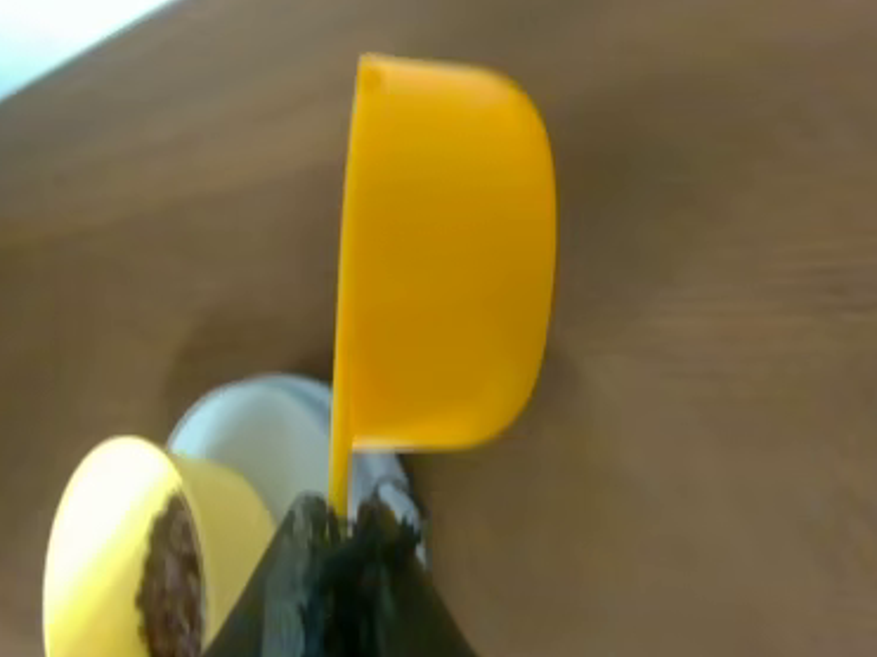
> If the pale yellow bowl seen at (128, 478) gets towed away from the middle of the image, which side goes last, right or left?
right
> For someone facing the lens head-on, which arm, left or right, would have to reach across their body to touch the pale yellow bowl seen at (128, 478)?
left
